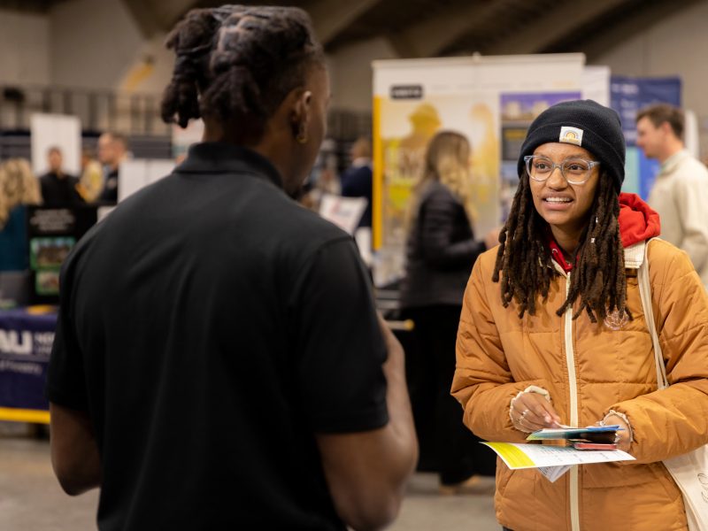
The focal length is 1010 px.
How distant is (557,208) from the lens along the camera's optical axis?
1.94m

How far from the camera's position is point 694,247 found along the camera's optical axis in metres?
4.54

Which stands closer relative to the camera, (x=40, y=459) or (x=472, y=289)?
(x=472, y=289)

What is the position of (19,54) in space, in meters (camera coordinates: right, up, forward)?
(-5.43, 3.42, 16.42)

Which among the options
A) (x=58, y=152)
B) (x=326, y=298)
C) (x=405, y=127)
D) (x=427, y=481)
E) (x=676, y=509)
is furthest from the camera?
(x=58, y=152)

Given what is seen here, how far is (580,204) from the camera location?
1935 mm

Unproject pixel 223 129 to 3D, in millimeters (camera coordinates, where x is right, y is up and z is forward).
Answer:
(-167, 173, 1292)

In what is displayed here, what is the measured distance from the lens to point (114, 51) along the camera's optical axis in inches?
655

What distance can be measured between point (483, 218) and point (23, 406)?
289 cm

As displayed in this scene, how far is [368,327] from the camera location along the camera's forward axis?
3.94 ft

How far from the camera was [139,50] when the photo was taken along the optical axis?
1636 cm

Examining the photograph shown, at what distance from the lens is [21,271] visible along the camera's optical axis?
21.3ft

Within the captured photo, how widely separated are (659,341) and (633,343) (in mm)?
53

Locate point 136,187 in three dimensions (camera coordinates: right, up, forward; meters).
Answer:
(-1.40, 0.50, 6.50)

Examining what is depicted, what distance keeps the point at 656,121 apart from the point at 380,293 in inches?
72.2

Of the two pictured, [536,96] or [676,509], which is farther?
[536,96]

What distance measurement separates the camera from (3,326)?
586cm

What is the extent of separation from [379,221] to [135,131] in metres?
10.9

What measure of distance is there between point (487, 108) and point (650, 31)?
1557 centimetres

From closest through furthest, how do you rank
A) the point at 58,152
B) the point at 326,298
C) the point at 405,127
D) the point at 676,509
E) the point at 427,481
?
the point at 326,298
the point at 676,509
the point at 427,481
the point at 405,127
the point at 58,152

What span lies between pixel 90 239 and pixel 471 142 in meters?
4.75

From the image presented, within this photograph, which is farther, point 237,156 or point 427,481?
point 427,481

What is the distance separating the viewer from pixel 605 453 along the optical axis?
1.73 metres
